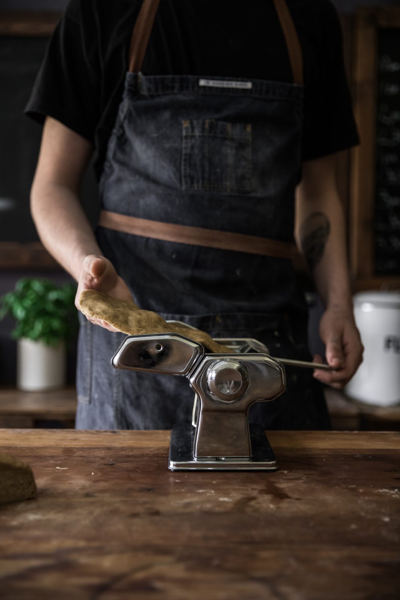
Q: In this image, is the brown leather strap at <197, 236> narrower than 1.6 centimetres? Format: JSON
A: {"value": false}
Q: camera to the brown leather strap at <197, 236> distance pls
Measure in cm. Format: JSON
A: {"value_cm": 131.6}
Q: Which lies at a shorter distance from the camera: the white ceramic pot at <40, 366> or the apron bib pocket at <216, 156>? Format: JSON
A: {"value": "apron bib pocket"}
